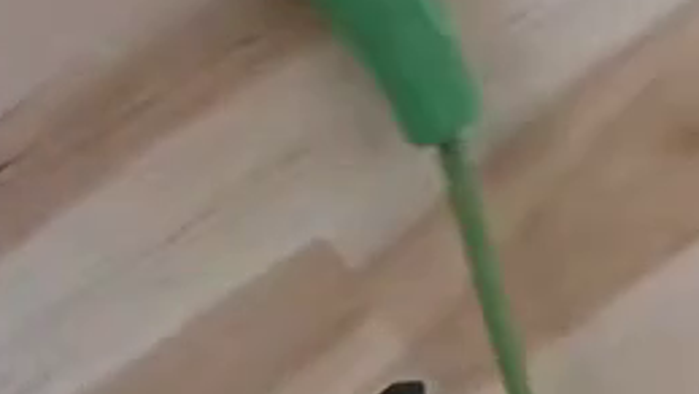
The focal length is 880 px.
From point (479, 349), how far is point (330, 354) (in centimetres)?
3.2

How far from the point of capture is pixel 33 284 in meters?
0.16

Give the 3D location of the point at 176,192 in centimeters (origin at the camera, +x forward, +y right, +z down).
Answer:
(16.3, -3.0, 0.0)

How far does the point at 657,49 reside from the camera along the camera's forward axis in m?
0.17

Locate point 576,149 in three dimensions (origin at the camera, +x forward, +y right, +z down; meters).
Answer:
(0.175, 0.047, -0.010)

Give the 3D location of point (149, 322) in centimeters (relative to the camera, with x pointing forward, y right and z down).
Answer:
(16.9, -3.6, 2.4)

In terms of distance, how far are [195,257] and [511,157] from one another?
6.3cm

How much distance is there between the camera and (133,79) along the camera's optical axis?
0.511ft

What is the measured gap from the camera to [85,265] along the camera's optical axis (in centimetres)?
16.3

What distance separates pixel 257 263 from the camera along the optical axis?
169 millimetres

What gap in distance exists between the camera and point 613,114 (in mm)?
175

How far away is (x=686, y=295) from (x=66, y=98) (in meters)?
0.14

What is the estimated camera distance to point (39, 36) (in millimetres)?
151

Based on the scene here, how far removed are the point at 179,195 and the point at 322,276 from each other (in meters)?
0.03

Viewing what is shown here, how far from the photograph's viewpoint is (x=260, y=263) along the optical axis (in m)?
0.17

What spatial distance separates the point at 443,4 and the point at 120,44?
0.183 feet

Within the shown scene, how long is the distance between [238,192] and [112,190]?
2.1cm

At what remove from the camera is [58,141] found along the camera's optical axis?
0.514 ft
